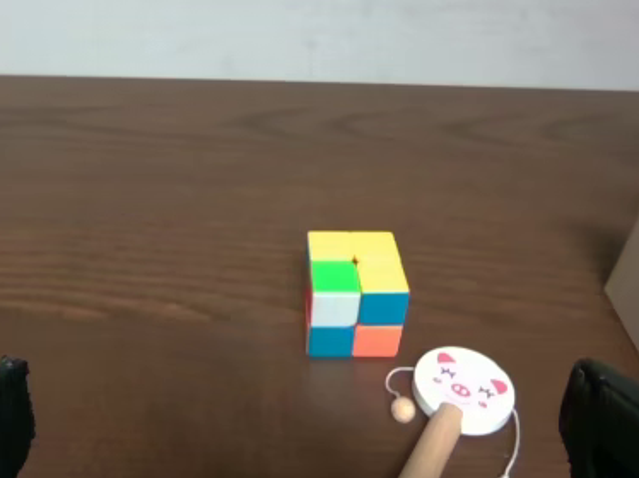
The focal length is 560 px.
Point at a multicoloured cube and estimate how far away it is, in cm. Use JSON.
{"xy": [359, 294], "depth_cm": 27.9}
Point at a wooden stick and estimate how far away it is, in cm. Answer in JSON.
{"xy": [424, 466], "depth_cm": 24.3}
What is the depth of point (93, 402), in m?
0.279
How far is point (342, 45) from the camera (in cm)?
59.5
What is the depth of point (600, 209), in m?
0.432
